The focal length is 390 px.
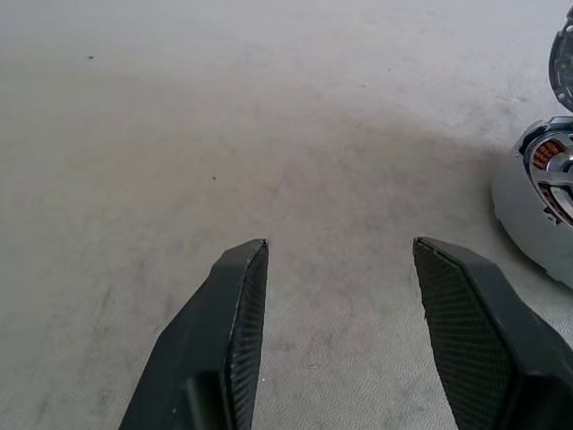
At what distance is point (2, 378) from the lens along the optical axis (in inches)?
4.73

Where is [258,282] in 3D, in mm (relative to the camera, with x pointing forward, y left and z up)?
(95, 7, -16)

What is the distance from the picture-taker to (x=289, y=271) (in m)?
0.157

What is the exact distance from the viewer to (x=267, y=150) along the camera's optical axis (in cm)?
19.4

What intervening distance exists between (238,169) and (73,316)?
0.090m

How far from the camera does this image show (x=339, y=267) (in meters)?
0.161

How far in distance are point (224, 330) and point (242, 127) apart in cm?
14.9

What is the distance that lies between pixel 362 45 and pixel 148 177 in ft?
0.568

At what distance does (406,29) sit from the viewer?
10.93 inches

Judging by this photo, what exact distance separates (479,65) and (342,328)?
0.203 metres

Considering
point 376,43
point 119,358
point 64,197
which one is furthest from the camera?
point 376,43

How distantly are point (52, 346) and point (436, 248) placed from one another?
12.2 cm

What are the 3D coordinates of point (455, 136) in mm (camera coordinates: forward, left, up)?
(205, -90, 42)

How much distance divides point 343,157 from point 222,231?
0.246ft

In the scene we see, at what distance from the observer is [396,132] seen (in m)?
0.211

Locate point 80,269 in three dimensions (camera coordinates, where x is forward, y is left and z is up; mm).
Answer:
(146, 76, -20)

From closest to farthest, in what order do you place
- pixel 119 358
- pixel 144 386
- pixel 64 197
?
pixel 144 386 < pixel 119 358 < pixel 64 197

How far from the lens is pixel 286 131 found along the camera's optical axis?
0.204m

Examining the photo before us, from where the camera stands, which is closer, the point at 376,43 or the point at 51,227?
the point at 51,227

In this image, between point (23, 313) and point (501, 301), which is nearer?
point (501, 301)

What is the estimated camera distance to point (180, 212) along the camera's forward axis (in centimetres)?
16.6

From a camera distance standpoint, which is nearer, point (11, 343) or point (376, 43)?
point (11, 343)

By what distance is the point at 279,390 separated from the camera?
128mm
